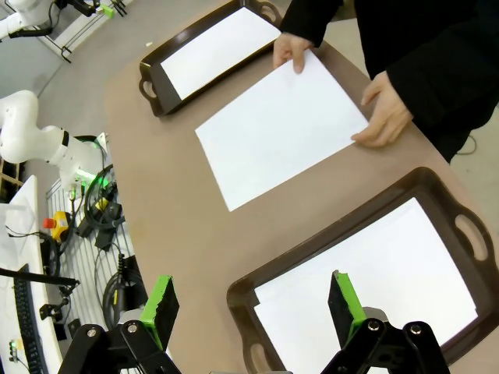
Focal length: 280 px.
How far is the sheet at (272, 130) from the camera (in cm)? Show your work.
True span ≈ 30.3 cm
Opposite edges: (211, 167), (342, 89)
Span in the image = √((342 - 211)² + (167 - 89)²) = 152 px
Distance = focal length × true span / span in the image = 280 × 30.3 / 152 = 55.8 cm
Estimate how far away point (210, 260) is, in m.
0.490
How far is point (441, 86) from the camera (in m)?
0.327
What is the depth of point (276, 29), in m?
0.618
